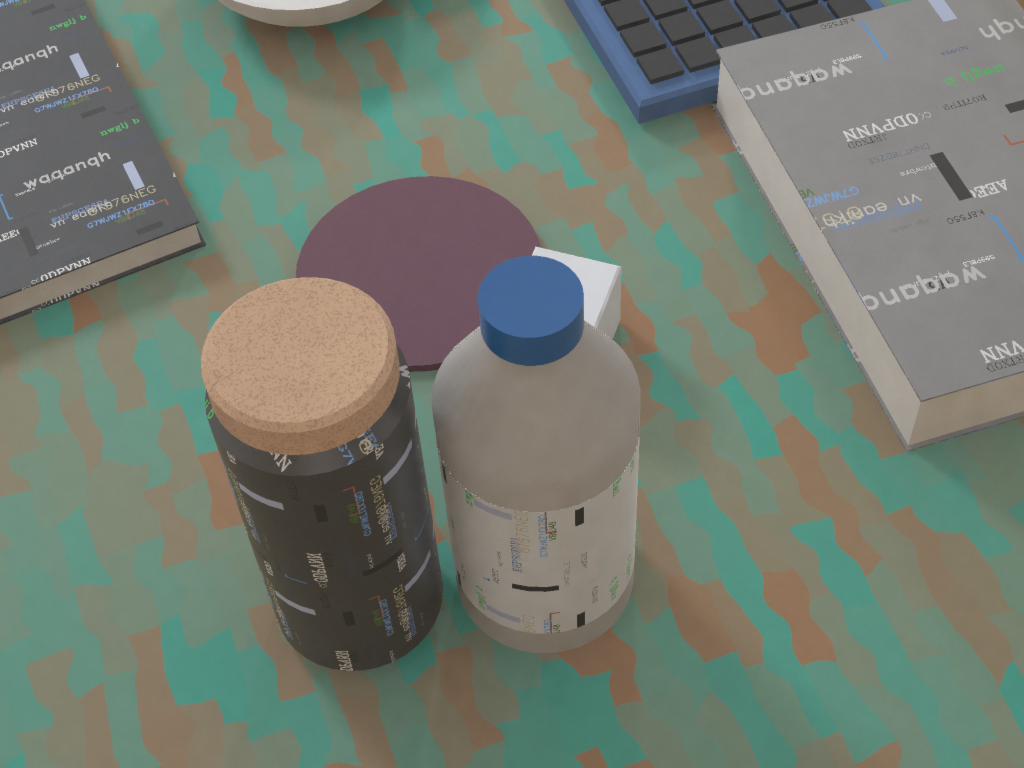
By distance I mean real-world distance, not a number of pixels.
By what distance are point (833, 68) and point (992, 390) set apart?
0.17m

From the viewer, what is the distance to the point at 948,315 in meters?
0.59

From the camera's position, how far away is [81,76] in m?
0.72

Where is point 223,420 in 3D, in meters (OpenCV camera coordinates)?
(-0.081, 0.010, 0.445)

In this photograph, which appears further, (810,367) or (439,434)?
(810,367)

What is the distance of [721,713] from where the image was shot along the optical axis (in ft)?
1.76

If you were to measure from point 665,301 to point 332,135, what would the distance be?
0.18 metres

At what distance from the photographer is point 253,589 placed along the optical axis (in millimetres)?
574

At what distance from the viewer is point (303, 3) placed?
75.8cm

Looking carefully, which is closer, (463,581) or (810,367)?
(463,581)

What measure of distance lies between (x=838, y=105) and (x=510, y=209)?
14.4 cm

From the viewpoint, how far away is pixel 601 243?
665 millimetres

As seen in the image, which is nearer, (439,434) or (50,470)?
(439,434)

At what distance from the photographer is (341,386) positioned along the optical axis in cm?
43.9

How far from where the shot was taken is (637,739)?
534mm

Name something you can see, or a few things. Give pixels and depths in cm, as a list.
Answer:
- coaster [419,256]: 66.0 cm

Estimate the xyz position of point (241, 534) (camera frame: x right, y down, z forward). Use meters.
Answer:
(-0.101, 0.056, 0.588)

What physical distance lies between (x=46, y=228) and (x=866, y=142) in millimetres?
343
